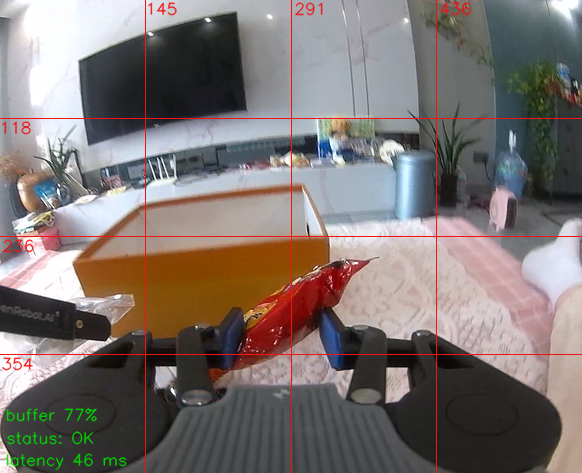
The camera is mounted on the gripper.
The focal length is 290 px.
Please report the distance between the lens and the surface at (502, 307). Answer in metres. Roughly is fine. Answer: roughly 0.30 m
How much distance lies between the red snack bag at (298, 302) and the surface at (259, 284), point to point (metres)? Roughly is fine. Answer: roughly 0.15 m
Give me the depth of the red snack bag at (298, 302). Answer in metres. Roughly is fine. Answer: roughly 0.13 m
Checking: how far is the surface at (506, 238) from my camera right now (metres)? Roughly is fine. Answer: roughly 1.31 m
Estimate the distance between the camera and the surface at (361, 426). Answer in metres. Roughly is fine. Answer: roughly 0.05 m
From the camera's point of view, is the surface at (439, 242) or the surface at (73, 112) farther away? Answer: the surface at (73, 112)
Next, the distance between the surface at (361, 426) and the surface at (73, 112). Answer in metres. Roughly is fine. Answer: roughly 2.42 m
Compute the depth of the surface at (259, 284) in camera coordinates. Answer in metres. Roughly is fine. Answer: roughly 0.28 m
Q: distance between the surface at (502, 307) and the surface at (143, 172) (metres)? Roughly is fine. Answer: roughly 2.07 m
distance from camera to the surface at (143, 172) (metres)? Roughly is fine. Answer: roughly 1.80 m
